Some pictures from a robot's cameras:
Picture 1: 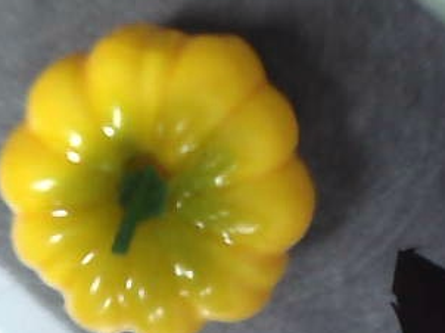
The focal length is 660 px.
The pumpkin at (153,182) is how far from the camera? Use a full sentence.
The estimated depth of the pumpkin at (153,182) from the camera is 16.5 cm.
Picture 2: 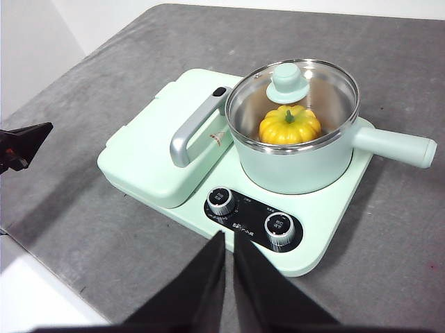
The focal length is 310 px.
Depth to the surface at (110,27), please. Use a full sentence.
The surface at (110,27) is at a depth of 120.1 cm.
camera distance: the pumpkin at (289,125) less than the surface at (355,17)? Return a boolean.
true
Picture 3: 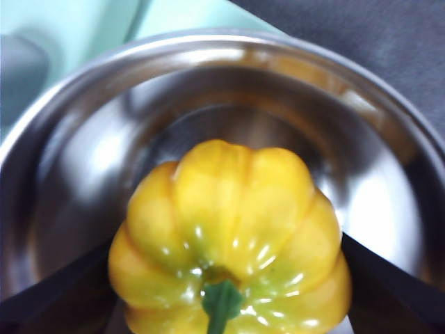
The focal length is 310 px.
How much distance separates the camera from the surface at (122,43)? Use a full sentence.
As far as I can tell, the surface at (122,43) is 14.4 cm from the camera.
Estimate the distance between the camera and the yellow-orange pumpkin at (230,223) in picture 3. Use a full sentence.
The distance between the camera and the yellow-orange pumpkin at (230,223) in picture 3 comes out to 9.0 cm.
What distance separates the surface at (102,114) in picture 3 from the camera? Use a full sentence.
Seen from the camera, the surface at (102,114) in picture 3 lies at a depth of 14.9 cm.
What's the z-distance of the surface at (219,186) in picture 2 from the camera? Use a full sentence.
The surface at (219,186) in picture 2 is at a depth of 43.1 cm.
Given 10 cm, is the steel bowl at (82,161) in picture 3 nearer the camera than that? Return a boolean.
false
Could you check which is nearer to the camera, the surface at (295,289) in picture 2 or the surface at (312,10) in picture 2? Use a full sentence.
Of the surface at (312,10) in picture 2 and the surface at (295,289) in picture 2, the one nearer the lens is the surface at (295,289) in picture 2.
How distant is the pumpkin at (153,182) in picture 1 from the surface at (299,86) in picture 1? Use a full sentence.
The vector from the surface at (299,86) in picture 1 to the pumpkin at (153,182) in picture 1 has a length of 5.8 cm.
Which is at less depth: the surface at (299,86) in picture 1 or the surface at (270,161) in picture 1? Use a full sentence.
Looking at the surface at (299,86) in picture 1 and the surface at (270,161) in picture 1, what sits nearer the lens is the surface at (270,161) in picture 1.
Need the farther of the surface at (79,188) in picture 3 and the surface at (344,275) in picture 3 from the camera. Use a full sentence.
Ranking the surface at (79,188) in picture 3 and the surface at (344,275) in picture 3 by depth, the farther comes out as the surface at (79,188) in picture 3.
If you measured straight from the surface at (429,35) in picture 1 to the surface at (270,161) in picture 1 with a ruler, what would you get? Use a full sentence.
The surface at (429,35) in picture 1 and the surface at (270,161) in picture 1 sit about 6.5 cm from each other.
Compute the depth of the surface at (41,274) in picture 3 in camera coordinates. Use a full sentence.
The range from the camera to the surface at (41,274) in picture 3 is 12.8 cm.
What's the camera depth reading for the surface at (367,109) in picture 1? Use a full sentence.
Measured from the camera, the surface at (367,109) in picture 1 is 19.7 cm away.
